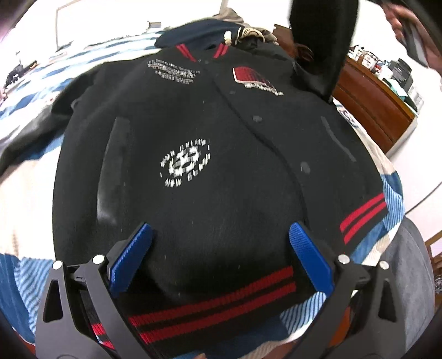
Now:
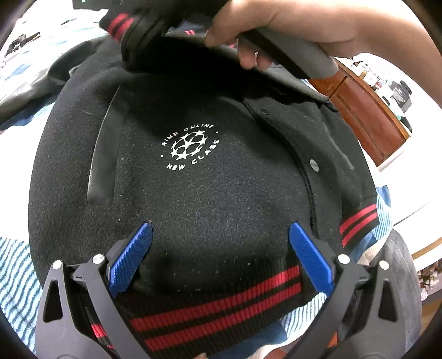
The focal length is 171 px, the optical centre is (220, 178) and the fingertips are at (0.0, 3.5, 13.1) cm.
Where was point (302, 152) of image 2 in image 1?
[292, 157]
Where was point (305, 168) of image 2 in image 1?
[295, 172]
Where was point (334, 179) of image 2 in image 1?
[328, 177]
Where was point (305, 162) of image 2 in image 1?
[295, 166]
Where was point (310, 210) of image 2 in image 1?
[303, 212]
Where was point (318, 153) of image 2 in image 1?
[310, 154]
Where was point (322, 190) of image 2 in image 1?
[315, 190]
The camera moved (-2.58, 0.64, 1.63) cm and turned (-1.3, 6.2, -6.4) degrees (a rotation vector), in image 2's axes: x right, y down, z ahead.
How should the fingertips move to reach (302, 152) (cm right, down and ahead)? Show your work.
Match in image 1: (292, 157)
Lens distortion: too large to triangulate
Depth by eye: about 16.8 cm
Right of the camera: about 8.8 cm
Down from the camera: about -2.8 cm
Offset = (right, down, depth) - fingertips = (8.8, -2.8, 16.8) - (0.0, 3.5, 13.1) = (8.8, -6.3, 3.7) cm
Is that point where the fingertips would close? no
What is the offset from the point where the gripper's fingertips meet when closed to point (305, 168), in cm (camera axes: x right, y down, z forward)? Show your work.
Match in image 1: (295, 172)
Lens distortion: too large to triangulate
Depth by eye: about 15.4 cm
Right of the camera: about 8.3 cm
Down from the camera: about -1.0 cm
Offset = (right, down, depth) - fingertips = (8.3, -1.0, 15.4) - (0.0, 3.5, 13.1) = (8.3, -4.5, 2.3) cm
Is that point where the fingertips would close? no
